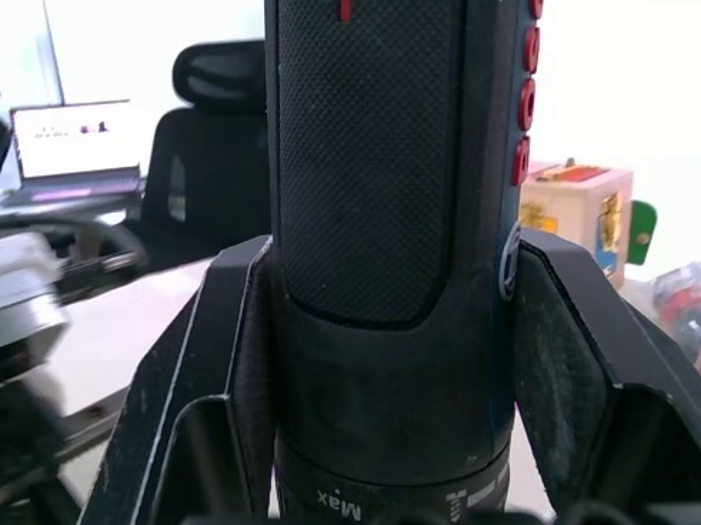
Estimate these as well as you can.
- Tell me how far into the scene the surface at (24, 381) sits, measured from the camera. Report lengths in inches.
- Looks like 6.9 in.
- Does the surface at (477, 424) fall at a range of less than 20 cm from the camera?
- Yep.
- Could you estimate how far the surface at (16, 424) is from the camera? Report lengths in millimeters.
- Maybe 175 mm.
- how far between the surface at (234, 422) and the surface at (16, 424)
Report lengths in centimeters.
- Approximately 15.1 cm.
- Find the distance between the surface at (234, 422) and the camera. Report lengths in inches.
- Maybe 2.4 in.
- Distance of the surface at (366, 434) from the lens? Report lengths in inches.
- 3.2 in, roughly.
